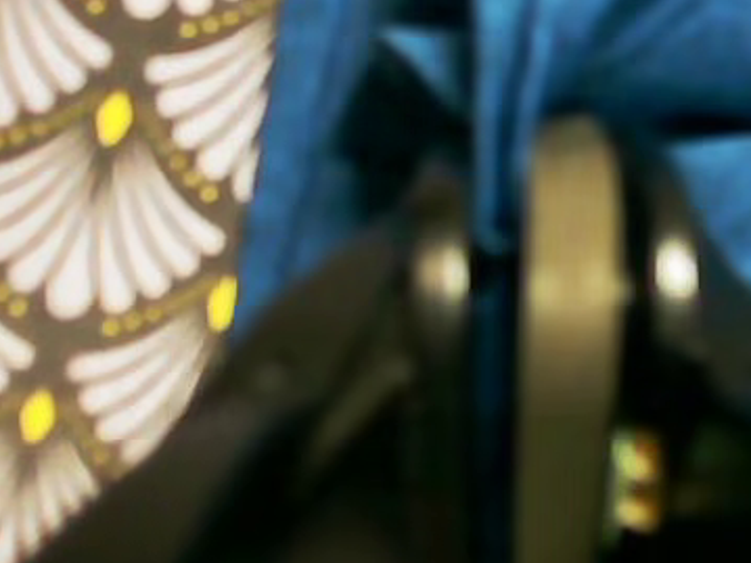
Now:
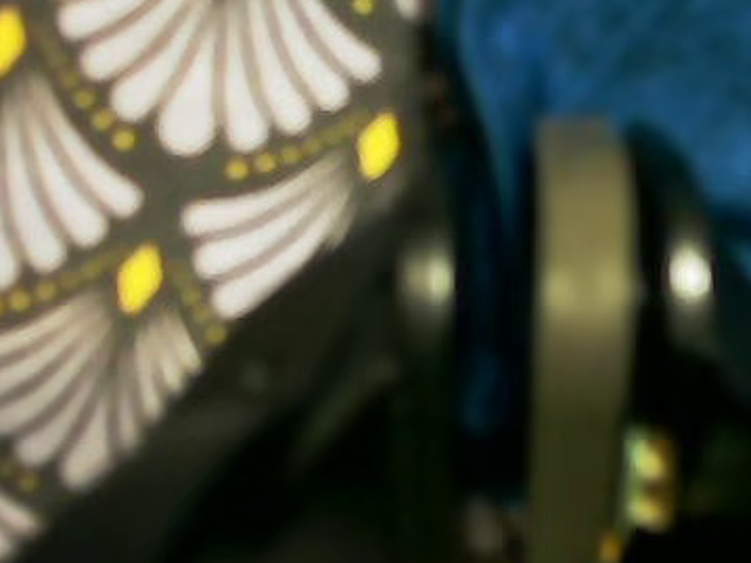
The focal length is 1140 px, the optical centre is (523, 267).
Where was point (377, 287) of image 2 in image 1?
on the gripper
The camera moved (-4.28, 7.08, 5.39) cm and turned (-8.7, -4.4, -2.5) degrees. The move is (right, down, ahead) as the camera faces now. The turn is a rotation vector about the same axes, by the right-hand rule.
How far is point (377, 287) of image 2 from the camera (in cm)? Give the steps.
Match in image 1: it moves with the camera, so can't triangulate
Estimated depth: about 9.4 cm
